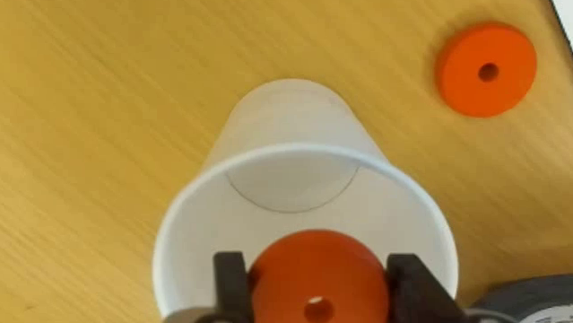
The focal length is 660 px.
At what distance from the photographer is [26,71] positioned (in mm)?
277

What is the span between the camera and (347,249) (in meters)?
0.165

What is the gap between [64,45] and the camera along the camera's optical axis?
273 millimetres

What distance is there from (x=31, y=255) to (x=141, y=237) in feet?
0.191

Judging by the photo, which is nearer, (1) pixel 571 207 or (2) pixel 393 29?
(2) pixel 393 29

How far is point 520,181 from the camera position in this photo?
0.995 ft

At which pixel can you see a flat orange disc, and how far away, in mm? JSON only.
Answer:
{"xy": [319, 279], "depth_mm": 166}

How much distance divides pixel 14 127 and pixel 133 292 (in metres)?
0.101

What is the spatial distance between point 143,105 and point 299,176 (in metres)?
0.075

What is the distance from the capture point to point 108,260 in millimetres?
317

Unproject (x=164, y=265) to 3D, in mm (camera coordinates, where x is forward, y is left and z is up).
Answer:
(174, 33, -28)

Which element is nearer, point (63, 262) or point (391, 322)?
point (391, 322)

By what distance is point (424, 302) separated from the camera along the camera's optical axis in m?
0.145

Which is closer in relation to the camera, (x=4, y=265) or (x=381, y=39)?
(x=381, y=39)

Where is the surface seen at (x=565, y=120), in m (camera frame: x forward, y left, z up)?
(0.292, -0.114, 0.016)

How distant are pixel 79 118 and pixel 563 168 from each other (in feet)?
0.693

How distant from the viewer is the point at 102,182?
0.982 ft

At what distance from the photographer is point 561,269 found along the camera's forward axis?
323mm
